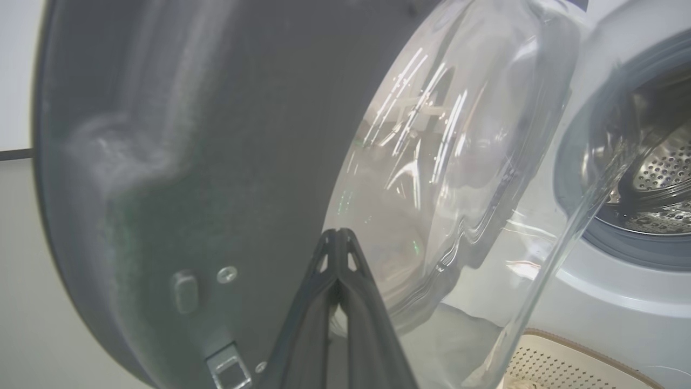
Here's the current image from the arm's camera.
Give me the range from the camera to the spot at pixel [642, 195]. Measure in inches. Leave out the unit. 13.8
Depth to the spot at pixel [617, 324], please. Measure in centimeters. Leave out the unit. 43.0
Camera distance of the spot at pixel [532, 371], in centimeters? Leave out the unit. 49.7
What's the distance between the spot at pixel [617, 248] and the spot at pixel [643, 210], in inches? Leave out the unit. 2.8
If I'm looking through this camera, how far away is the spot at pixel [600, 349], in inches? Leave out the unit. 18.6
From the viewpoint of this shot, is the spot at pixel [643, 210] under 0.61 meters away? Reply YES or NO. YES
